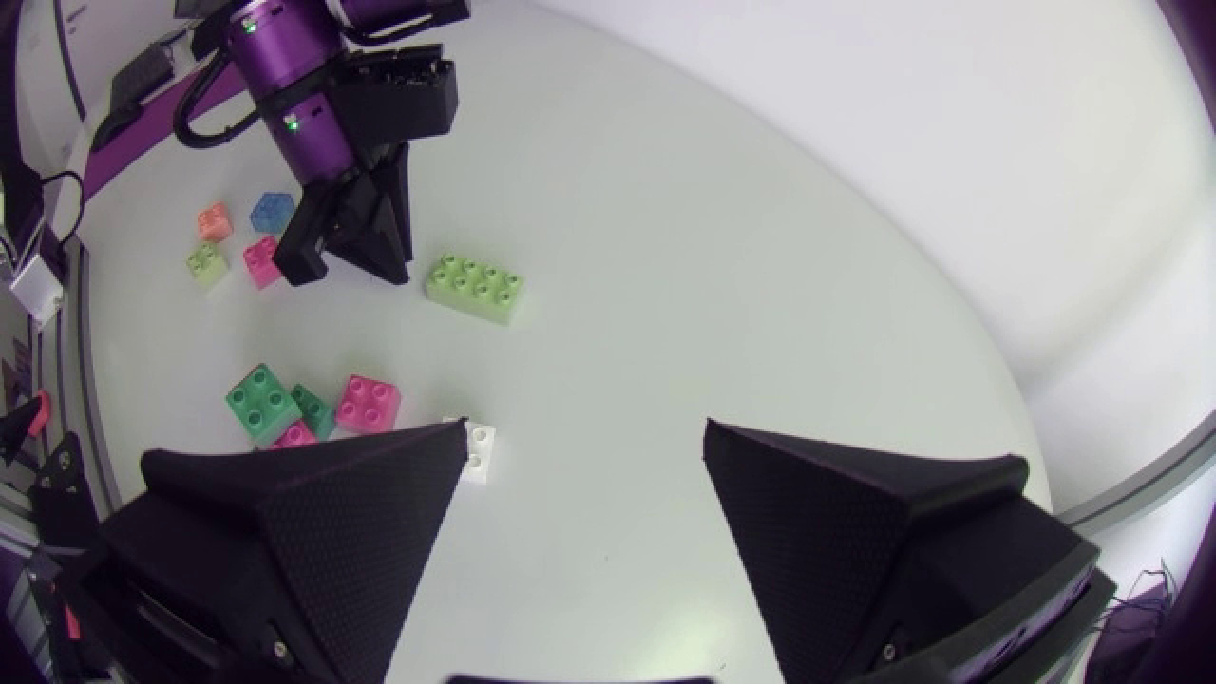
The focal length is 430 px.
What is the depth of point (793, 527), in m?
0.065
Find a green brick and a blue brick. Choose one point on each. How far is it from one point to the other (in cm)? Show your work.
Green brick: pixel (470, 285), depth ~ 28.8 cm
Blue brick: pixel (276, 208), depth ~ 28.8 cm
Difference in the image plane ~ 19.9 cm
Depth difference = 28.8 - 28.8 = 0.0 cm
Straight-line distance = sqrt(difference in the image plane**2 + depth difference**2) = sqrt(19.9**2 + 0.0**2) = 19.9 cm
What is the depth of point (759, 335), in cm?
34.2
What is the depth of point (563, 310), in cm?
31.5
